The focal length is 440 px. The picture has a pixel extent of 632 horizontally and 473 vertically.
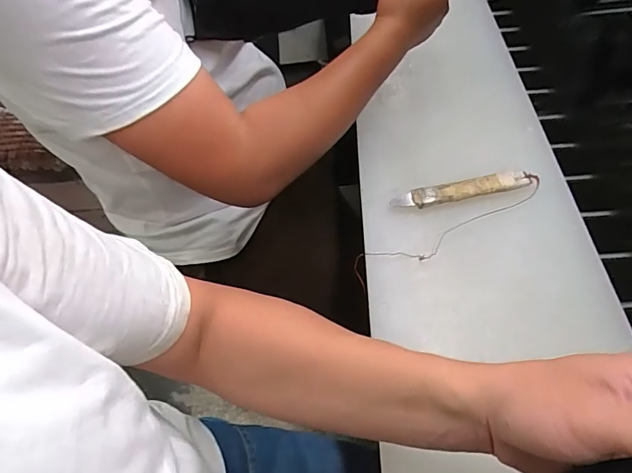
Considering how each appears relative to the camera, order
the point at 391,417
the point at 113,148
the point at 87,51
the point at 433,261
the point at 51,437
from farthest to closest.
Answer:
the point at 113,148 > the point at 433,261 > the point at 87,51 > the point at 391,417 > the point at 51,437

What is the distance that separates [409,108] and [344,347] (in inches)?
16.11

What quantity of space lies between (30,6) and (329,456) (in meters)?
0.518

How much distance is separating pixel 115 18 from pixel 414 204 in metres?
0.335

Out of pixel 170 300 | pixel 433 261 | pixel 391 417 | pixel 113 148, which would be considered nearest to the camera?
pixel 391 417

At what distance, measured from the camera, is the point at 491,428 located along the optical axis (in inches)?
9.88

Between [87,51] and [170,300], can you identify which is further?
[87,51]

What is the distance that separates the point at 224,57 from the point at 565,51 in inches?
23.52

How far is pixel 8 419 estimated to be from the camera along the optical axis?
0.685 ft

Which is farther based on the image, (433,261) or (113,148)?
(113,148)

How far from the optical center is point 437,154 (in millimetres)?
562

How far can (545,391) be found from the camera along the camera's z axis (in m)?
0.230

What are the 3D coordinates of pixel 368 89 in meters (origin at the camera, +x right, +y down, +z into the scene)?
(0.062, -0.171, 0.506)

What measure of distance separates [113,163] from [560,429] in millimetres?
552

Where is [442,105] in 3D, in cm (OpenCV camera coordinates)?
(17.7, -18.3, 60.0)

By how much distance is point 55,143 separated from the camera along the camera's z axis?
1.829 ft

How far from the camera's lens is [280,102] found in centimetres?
46.8

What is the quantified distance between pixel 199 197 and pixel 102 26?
0.922 feet

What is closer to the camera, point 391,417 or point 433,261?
point 391,417

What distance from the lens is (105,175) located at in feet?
1.943

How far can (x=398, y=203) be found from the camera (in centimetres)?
50.4

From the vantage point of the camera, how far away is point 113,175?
59.1cm

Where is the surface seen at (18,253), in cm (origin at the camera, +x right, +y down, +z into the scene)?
(-15.6, 0.9, 24.8)
